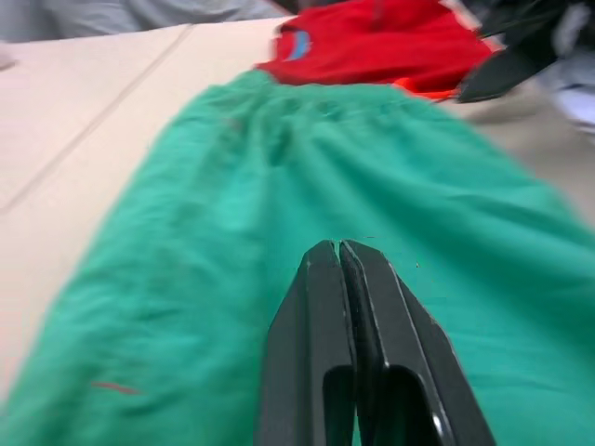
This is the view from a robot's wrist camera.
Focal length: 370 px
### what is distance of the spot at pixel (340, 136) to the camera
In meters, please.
0.202 meters or so.

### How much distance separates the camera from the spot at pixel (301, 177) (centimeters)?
Roughly 18.3 centimeters.

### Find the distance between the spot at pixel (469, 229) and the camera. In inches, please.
It's 5.6 inches away.

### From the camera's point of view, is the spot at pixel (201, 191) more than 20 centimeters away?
no

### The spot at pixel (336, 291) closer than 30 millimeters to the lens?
no

